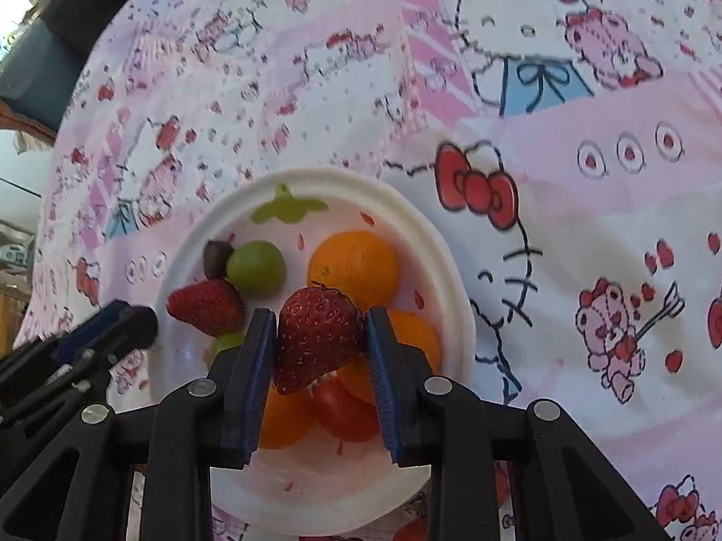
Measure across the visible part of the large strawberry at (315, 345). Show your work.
Physical size ~ 3.0 cm
Edge pixels: (289, 297), (330, 373)
Size in pixels = sqrt((330 - 289)**2 + (373 - 297)**2) = 86 px
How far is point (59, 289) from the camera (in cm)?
31.8
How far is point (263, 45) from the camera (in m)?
0.287
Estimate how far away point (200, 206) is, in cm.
24.5
